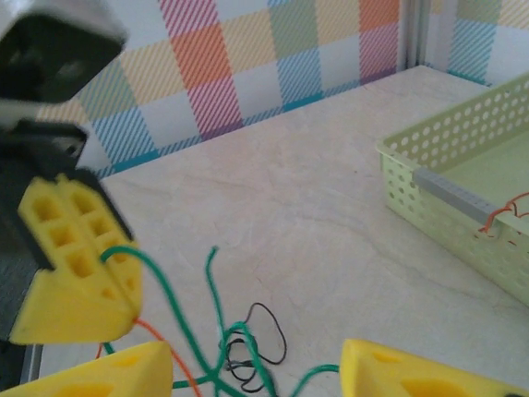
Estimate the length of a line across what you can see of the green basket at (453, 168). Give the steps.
Actual span: about 14.6 cm
Edge pixels: (386, 192), (523, 192)
Apparent span = 523 - 386 = 137 px
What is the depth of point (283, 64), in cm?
66.8
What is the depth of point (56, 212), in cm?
13.6
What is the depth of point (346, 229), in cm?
40.0
